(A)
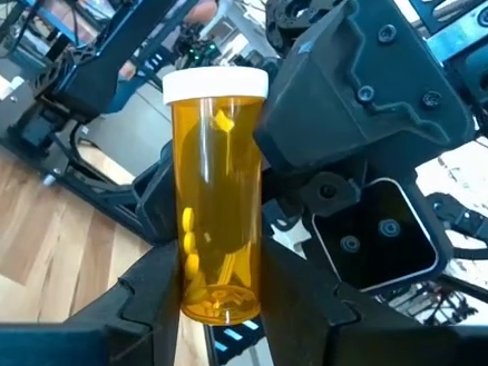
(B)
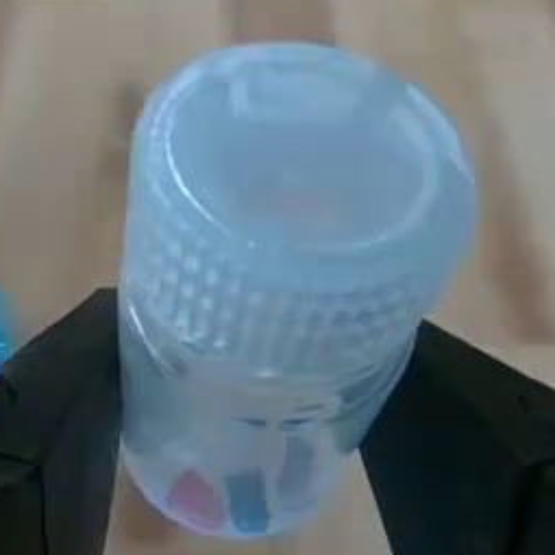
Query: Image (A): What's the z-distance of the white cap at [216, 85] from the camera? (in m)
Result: Measured from the camera, the white cap at [216, 85] is 0.087 meters away.
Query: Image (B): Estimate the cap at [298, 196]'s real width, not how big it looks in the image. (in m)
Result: The real-world width of the cap at [298, 196] is close to 0.033 meters.
